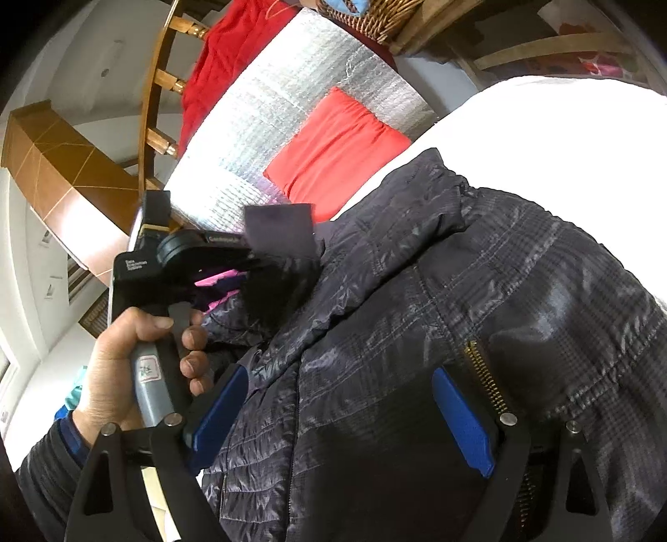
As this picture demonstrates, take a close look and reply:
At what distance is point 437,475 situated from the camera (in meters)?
0.10

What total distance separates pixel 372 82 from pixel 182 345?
92.8cm

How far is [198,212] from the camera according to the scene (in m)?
0.94

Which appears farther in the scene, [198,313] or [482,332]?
[198,313]

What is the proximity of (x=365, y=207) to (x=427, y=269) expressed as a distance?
23.7 cm

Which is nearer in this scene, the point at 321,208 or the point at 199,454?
the point at 199,454

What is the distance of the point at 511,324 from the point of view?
12.1 centimetres

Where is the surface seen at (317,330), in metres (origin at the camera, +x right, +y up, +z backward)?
(-0.022, -0.039, -0.280)

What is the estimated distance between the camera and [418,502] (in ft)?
0.33

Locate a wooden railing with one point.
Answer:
(152,84)

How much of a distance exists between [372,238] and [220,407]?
0.835ft

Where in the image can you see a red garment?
(225, 54)

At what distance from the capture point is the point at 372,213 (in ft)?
1.20

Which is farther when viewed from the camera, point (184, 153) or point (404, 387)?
point (184, 153)

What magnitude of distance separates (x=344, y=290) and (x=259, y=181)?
0.81 metres

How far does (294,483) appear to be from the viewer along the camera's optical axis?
181 millimetres

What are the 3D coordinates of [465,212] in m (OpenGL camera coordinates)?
(0.118, 0.076, -0.207)

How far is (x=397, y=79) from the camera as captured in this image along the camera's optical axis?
627 mm

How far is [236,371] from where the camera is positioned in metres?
0.10
